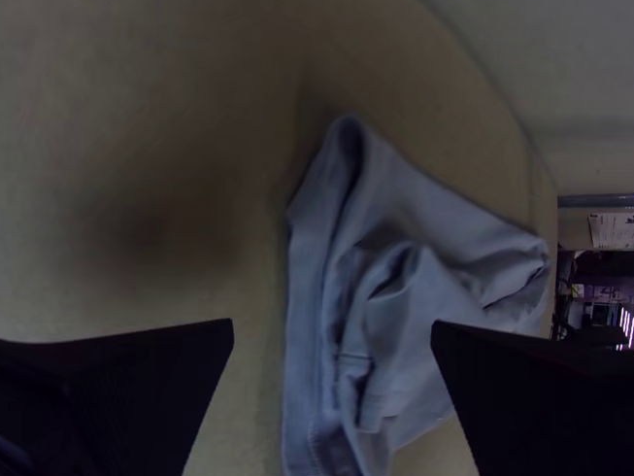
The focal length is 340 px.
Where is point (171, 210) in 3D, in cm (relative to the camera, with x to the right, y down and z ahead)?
(-6.1, -1.2, 13.2)

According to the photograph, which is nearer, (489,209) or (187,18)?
(187,18)

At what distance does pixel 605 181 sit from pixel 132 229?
1035 millimetres

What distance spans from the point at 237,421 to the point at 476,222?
0.954ft

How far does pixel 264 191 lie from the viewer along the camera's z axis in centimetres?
16.3

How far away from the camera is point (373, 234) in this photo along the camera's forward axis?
19.8 cm

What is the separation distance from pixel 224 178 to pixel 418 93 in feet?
0.65

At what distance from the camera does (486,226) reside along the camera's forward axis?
0.34 meters

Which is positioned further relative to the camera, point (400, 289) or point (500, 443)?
point (400, 289)

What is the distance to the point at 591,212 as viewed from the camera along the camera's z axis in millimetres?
928

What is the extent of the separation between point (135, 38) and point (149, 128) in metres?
0.05

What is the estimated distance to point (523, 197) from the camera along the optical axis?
50.1 cm

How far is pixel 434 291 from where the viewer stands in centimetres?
19.2

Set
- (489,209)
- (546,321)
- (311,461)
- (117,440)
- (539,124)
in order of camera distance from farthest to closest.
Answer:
(546,321), (539,124), (489,209), (311,461), (117,440)

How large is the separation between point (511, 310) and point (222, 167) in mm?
396

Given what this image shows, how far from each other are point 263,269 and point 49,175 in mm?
109

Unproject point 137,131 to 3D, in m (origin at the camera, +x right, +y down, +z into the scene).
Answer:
(-0.075, -0.044, 0.120)

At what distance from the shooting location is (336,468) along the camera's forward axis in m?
0.17

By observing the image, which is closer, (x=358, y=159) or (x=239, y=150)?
(x=239, y=150)

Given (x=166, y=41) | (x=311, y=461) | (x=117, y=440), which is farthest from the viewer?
(x=311, y=461)

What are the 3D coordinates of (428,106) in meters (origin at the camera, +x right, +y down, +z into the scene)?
(0.098, -0.118, 0.272)

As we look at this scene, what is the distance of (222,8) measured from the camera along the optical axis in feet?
0.46

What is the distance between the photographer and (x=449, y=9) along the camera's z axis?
0.30 meters
